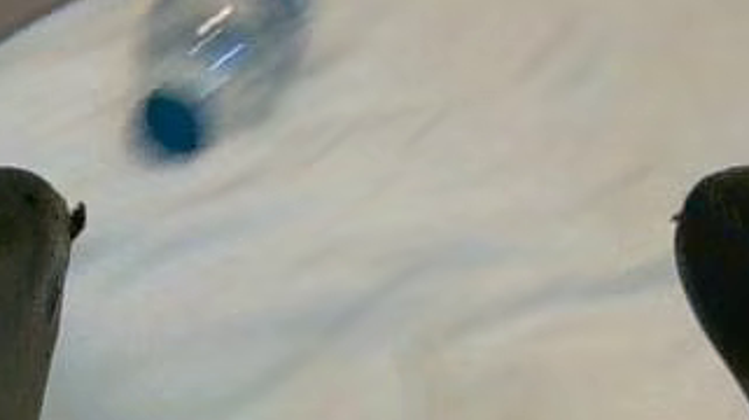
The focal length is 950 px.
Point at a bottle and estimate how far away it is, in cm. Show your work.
Position in the image: (222, 40)
Edges: (144, 30), (297, 61)
Size in pixels = √((297 − 144)² + (61 − 30)²) = 156 px
Real size ≈ 7.3 cm
Depth = focal length × real size / size in pixels = 950 × 7.3 / 156 = 44.5 cm
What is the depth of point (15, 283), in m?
0.084
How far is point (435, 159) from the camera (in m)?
0.399
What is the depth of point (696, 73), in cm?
47.4
